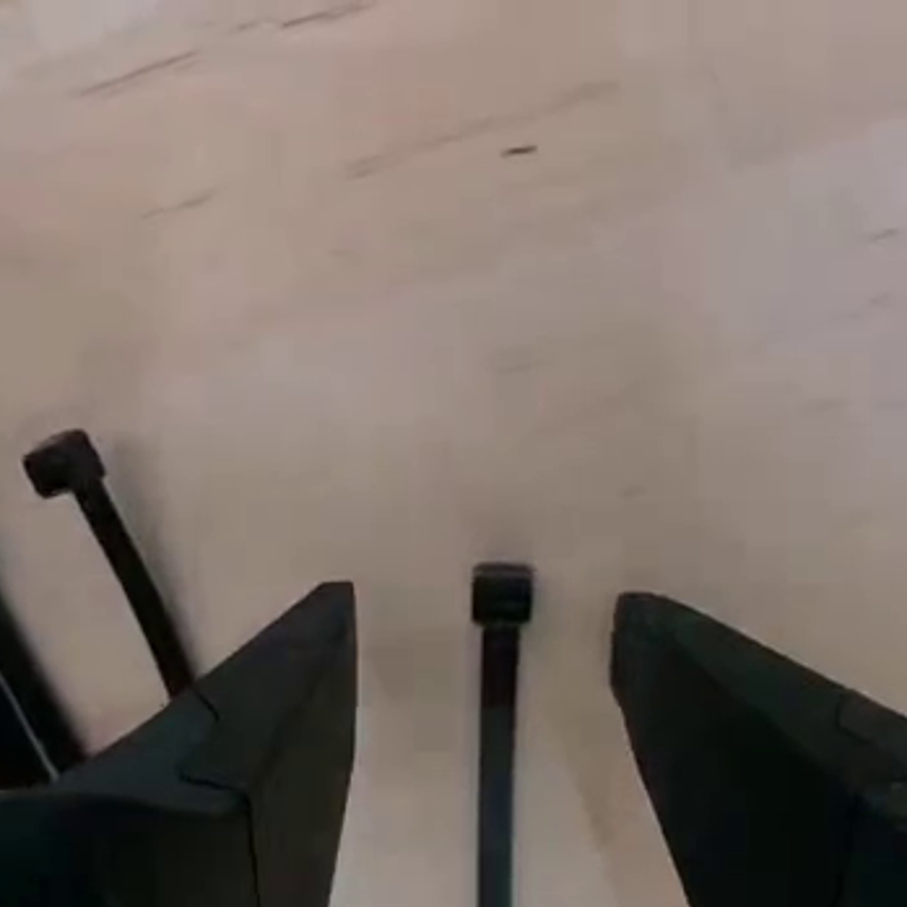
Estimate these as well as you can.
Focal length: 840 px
[request] How should I move — left/right, up/down — so the gripper aims at the spare zipties at (1, 638)? Answer in a sentence.
[reply] To center the spare zipties at (1, 638) on the tool axis, the gripper moves 6.8 centimetres to the left and 0.5 centimetres down.
[request] How far away is the single ziptie at (497, 715) from the hand's fingertips? Answer in a sentence.
[reply] Measured at the fingertips, my distance to the single ziptie at (497, 715) is 1.2 centimetres.
